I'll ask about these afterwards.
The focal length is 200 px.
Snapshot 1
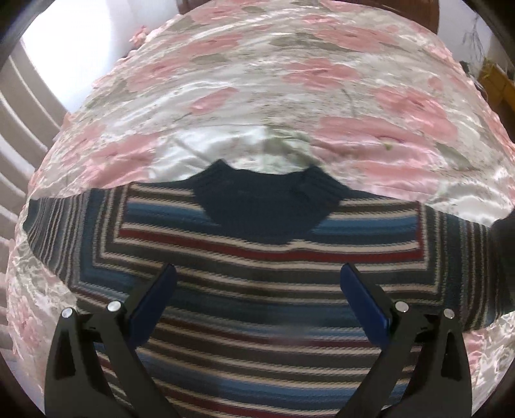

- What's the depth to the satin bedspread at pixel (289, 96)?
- about 311 mm
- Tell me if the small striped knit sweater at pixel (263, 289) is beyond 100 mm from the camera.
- yes
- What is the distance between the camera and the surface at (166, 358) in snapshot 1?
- about 161 mm
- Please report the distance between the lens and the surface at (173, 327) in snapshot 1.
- about 181 mm
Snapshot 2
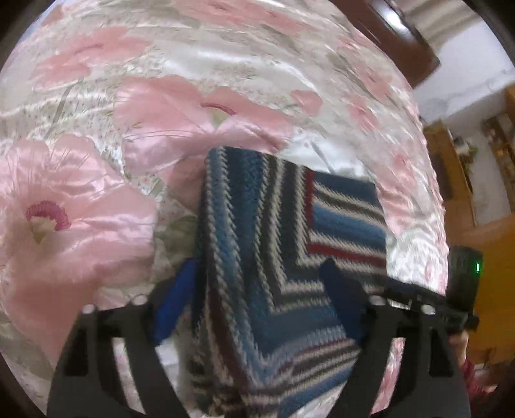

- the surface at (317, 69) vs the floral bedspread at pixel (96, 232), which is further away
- the surface at (317, 69)
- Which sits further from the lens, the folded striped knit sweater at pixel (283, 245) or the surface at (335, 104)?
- the surface at (335, 104)
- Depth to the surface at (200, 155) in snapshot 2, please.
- about 180 mm
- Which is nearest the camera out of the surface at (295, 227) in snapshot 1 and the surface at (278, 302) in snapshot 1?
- the surface at (278, 302) in snapshot 1
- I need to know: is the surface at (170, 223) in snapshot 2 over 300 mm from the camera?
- no
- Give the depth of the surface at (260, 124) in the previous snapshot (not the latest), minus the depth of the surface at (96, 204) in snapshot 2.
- 139 mm
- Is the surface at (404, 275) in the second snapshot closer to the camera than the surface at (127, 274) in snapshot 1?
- no
